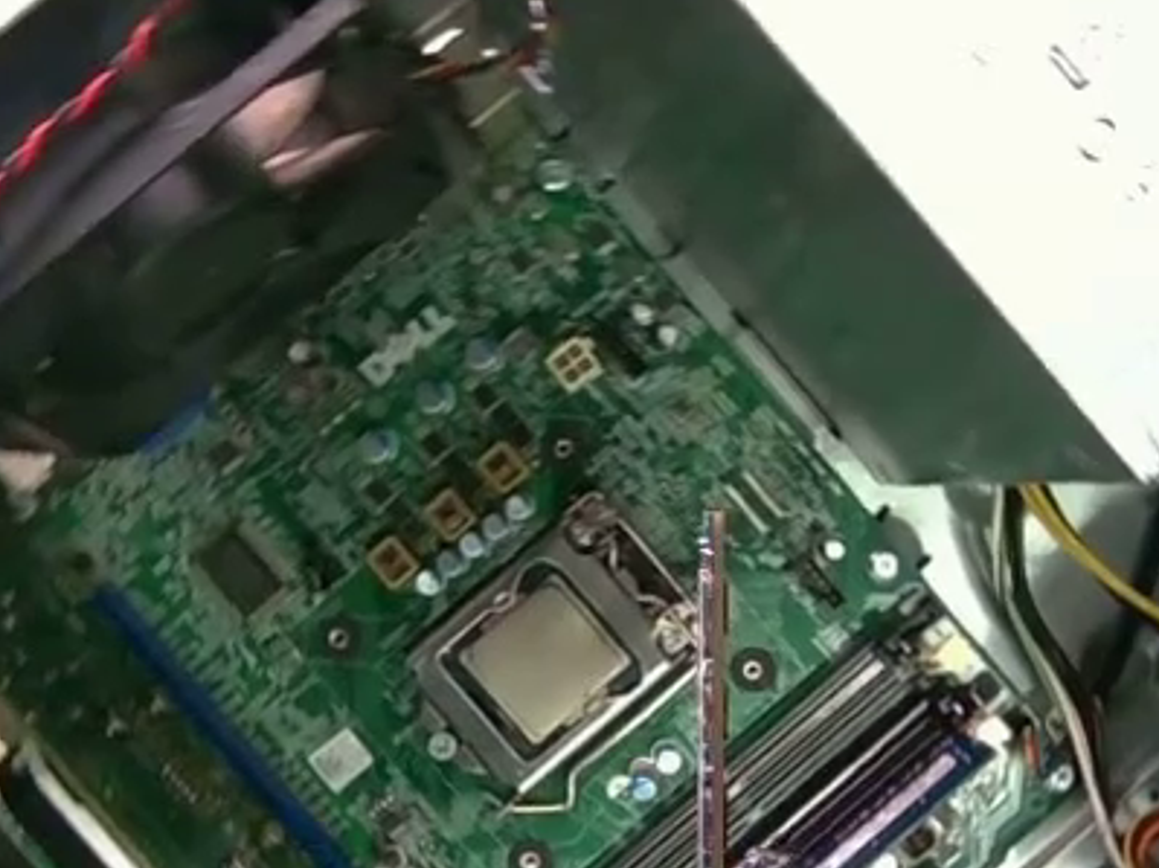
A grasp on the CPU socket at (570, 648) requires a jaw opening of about 6.7 centimeters.
